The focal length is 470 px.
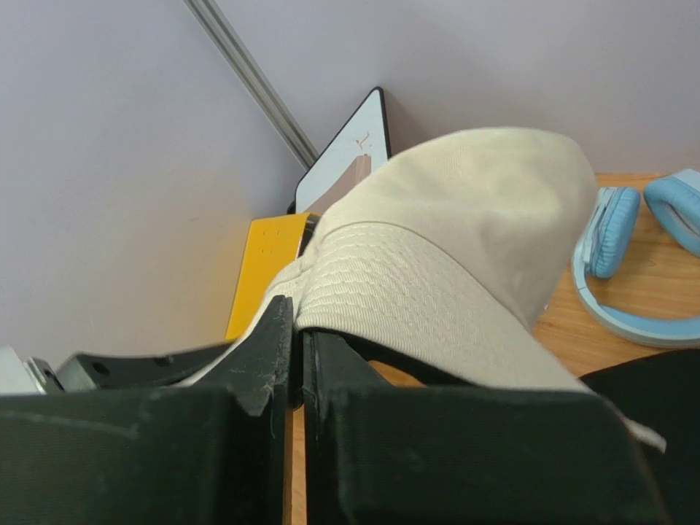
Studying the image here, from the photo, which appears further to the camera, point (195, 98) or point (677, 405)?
point (195, 98)

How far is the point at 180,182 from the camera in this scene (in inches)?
31.06

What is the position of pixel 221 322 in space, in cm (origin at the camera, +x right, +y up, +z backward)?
(-25.2, -11.7, -89.9)

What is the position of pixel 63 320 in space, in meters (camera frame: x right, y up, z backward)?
(-0.427, -0.087, -0.659)

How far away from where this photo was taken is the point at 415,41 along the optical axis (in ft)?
2.197

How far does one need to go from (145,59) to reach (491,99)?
1.743 feet

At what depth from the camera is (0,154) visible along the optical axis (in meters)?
0.566

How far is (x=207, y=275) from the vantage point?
85.9 cm

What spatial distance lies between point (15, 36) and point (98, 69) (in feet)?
0.360

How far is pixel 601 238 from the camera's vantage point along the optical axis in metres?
0.583

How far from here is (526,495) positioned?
31mm

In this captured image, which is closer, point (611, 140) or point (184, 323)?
point (611, 140)

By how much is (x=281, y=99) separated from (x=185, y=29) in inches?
8.56

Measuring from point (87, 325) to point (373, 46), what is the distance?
2.000 ft

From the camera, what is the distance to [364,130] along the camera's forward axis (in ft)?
2.516

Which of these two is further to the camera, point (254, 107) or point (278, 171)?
point (278, 171)

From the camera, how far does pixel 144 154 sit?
2.391 ft

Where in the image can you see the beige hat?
(457, 207)
